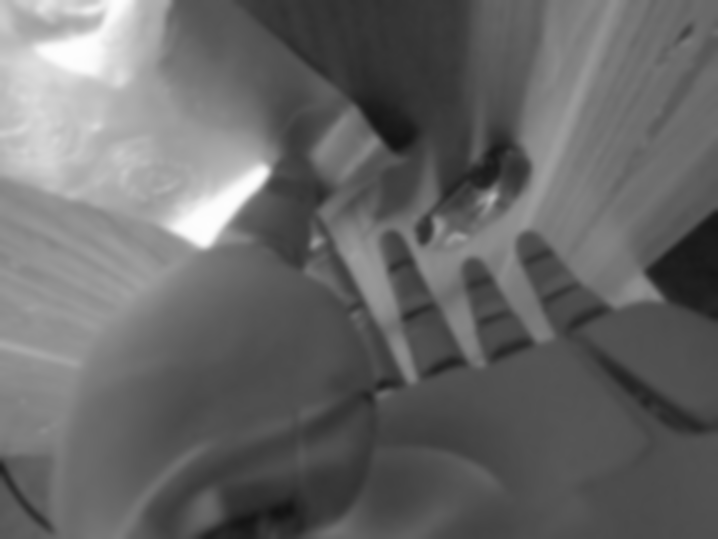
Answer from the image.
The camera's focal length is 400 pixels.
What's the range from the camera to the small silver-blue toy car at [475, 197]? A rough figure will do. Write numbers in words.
One hundred seventy-five millimetres
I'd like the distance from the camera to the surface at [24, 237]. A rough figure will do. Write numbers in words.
One hundred thirty-eight millimetres
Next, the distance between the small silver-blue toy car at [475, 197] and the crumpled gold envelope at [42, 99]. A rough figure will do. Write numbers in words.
One hundred forty-eight millimetres
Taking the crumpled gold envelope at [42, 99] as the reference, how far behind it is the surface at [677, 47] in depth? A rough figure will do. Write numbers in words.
Sixty-six millimetres
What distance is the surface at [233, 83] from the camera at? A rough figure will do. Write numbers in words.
One hundred sixteen millimetres
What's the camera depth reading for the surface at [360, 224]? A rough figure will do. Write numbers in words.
One hundred ninety-four millimetres
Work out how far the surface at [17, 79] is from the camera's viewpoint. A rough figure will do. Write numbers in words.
Ninety-eight millimetres
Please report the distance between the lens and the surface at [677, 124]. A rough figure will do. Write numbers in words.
Two hundred twenty-seven millimetres
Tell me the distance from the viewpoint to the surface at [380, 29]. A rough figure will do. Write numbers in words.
One hundred eighteen millimetres
